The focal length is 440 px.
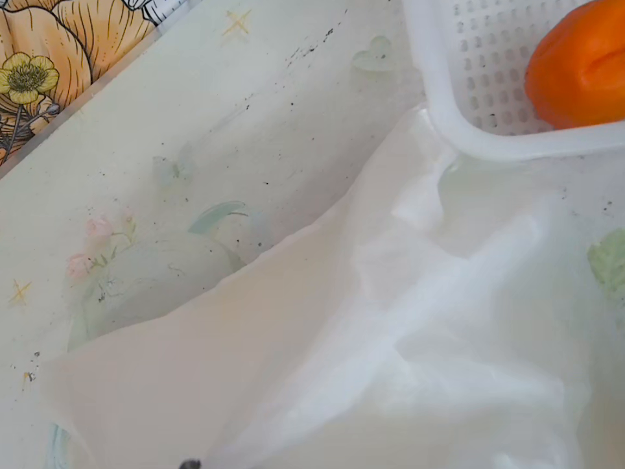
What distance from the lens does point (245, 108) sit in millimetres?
402

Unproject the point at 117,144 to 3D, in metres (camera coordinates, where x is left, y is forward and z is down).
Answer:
(0.196, 0.407, -0.086)

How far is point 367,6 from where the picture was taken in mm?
411

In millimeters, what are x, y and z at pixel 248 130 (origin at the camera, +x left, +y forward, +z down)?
(61, 395, -89)

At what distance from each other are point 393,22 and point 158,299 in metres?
0.302

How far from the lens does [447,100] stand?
0.895 ft

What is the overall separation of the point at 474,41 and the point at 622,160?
129mm

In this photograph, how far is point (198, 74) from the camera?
416 mm

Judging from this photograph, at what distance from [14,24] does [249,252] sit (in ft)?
0.950

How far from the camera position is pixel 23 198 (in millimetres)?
404

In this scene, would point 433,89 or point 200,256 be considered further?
point 200,256

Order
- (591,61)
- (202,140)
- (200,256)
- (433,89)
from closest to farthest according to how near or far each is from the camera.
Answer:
(433,89) < (591,61) < (200,256) < (202,140)

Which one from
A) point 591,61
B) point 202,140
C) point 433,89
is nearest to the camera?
point 433,89

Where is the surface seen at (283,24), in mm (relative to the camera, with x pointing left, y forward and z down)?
(32, 417, -184)

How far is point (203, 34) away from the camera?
0.427 metres

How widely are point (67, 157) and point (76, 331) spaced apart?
0.169 m

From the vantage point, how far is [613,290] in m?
0.342

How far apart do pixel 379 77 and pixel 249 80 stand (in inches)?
4.48

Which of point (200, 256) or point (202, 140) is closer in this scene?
point (200, 256)

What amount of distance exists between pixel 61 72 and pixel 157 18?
0.119 metres

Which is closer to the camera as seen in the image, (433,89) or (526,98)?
(433,89)

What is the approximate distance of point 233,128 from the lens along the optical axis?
39.7 centimetres

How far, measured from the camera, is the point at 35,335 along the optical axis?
0.366m
